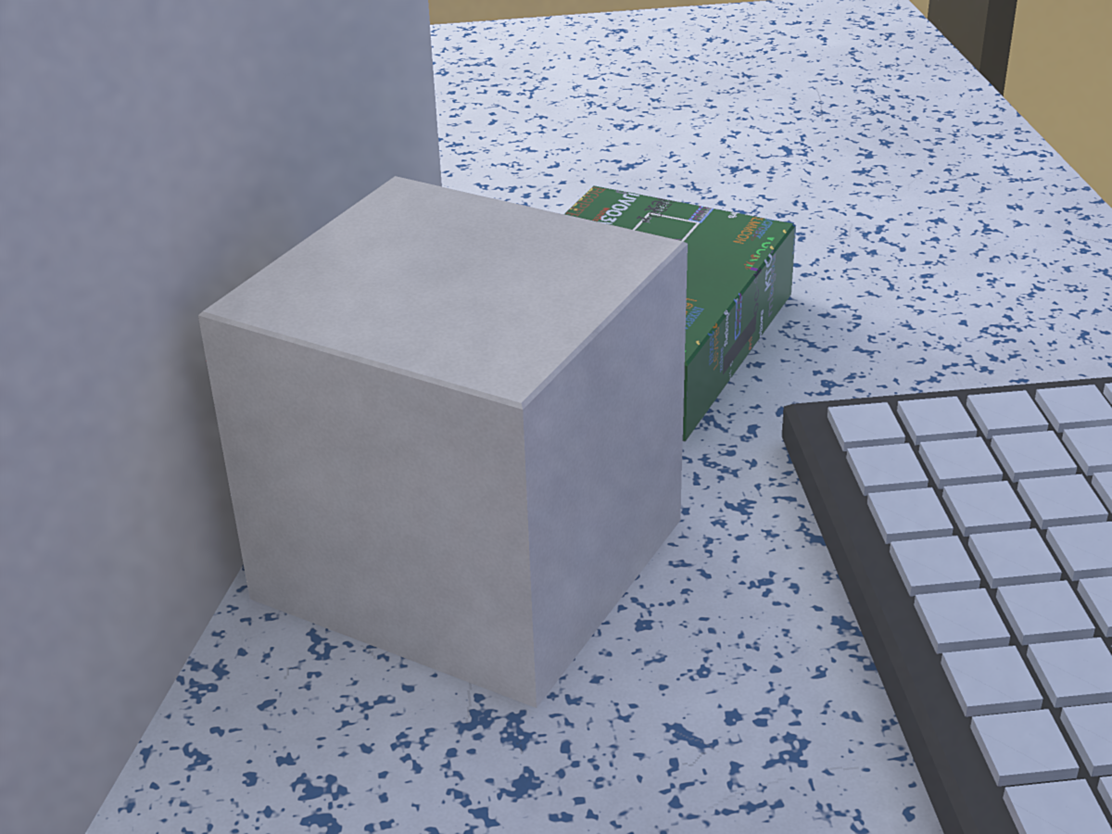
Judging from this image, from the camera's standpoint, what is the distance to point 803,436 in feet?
1.32

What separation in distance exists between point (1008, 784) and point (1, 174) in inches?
8.63

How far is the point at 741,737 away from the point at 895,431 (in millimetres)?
103

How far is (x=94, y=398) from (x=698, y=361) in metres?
0.17

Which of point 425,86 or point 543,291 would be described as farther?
point 425,86

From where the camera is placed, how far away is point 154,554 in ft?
1.09

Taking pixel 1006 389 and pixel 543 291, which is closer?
pixel 543 291

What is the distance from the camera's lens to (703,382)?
0.42m

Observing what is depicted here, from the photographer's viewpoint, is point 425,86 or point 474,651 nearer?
point 474,651

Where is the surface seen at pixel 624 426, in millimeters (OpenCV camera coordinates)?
(15, 2, 343)

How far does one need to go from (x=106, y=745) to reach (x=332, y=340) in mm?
97

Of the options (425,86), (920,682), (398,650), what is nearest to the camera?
(920,682)

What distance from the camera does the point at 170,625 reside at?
0.34 m

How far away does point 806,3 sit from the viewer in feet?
2.33

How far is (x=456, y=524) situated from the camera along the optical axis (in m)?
0.32

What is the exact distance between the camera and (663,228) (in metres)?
0.47

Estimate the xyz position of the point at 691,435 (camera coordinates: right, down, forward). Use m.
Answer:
(0.038, 0.005, 0.426)

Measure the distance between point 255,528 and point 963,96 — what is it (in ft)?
1.26

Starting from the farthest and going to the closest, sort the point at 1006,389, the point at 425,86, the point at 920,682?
the point at 425,86, the point at 1006,389, the point at 920,682

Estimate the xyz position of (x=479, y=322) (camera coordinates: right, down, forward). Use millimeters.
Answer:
(-16, -20, 320)

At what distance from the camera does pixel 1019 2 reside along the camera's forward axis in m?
2.83

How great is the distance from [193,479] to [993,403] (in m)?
0.21

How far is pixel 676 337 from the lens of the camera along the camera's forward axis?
35.7 cm
